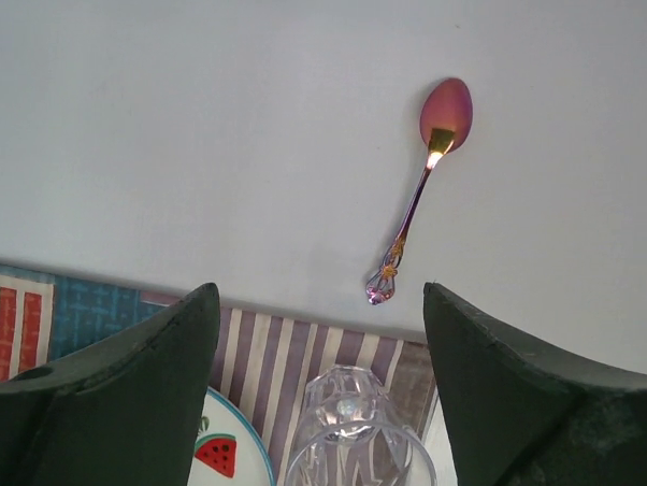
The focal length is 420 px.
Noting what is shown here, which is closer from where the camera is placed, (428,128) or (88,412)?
(88,412)

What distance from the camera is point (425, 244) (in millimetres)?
299

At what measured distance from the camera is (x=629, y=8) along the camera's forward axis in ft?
0.922

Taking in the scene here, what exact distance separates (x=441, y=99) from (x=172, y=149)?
0.600ft

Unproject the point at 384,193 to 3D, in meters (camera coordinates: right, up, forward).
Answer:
(0.042, 0.035, 0.292)

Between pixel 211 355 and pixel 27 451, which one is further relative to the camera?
pixel 211 355

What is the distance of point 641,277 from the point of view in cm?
31.0

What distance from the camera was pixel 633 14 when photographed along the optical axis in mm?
282

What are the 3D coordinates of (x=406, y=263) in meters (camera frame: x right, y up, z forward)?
(0.060, -0.015, 0.300)

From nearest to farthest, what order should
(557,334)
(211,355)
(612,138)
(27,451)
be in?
(27,451) → (211,355) → (612,138) → (557,334)

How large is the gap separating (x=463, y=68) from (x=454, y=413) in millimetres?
243

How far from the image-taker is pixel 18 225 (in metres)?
0.285

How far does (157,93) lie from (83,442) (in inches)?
10.12

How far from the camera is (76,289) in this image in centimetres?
28.8

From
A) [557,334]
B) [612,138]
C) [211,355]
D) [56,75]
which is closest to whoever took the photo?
[211,355]

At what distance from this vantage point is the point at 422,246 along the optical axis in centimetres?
29.9

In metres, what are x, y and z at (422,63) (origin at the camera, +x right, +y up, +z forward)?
(0.067, 0.121, 0.280)

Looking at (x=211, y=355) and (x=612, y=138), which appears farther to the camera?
(x=612, y=138)

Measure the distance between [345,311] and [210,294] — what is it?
0.178m

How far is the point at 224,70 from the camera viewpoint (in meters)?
0.275

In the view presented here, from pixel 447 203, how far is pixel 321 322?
0.123 meters

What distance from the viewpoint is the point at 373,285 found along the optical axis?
30.0 cm

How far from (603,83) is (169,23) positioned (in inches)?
11.75
